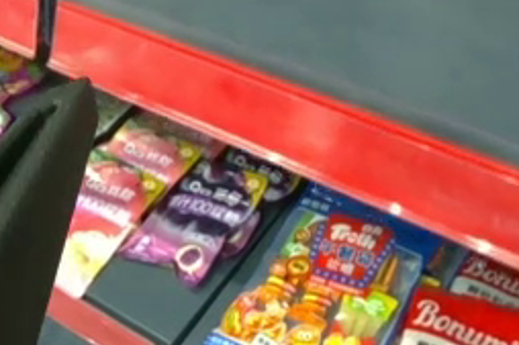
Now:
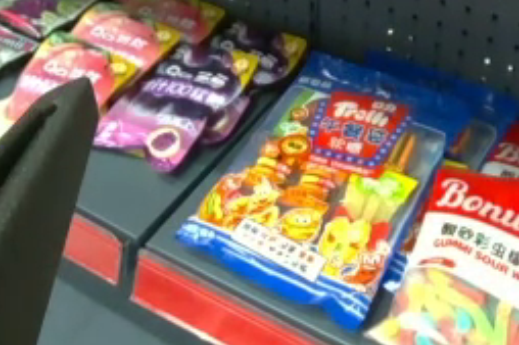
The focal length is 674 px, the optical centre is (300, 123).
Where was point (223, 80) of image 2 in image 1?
[238, 198]
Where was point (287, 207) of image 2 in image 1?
[292, 323]
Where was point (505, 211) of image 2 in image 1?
[468, 329]
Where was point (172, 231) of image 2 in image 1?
[200, 341]
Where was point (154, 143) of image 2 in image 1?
[182, 259]
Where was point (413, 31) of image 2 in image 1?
hidden
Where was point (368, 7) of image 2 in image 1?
hidden
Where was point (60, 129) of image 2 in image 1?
on the gripper
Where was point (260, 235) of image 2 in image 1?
out of view
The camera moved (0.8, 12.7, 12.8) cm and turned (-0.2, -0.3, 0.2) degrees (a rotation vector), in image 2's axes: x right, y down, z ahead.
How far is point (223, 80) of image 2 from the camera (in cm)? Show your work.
Same point in image 1: (238, 198)
Lens distortion: small
With the camera's turn undone = (238, 198) rotated by (0.2, 0.3, -0.2) degrees = (242, 196)
Disparity in y = 196 − 80 = 116 px
Pixels from centre = 196 − 123 = 73 px
Depth = (focal length × move down − pixels from centre × move ahead) / disparity = (674 × 12.7 − 73 × 12.8) / 116 = (8559.8 − 934.4) / 116 = 7625.4 / 116 = 65.7 cm
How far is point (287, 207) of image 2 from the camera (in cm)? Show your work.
Same point in image 1: (292, 323)
Lens distortion: small
With the camera's turn undone = (292, 323) rotated by (0.2, 0.3, -0.2) degrees = (296, 320)
Disparity in y = 320 − 207 = 113 px
Pixels from centre = 320 − 123 = 197 px
Depth = (focal length × move down − pixels from centre × move ahead) / disparity = (674 × 12.7 − 197 × 12.8) / 113 = (8559.8 − 2521.6) / 113 = 6038.2 / 113 = 53.4 cm
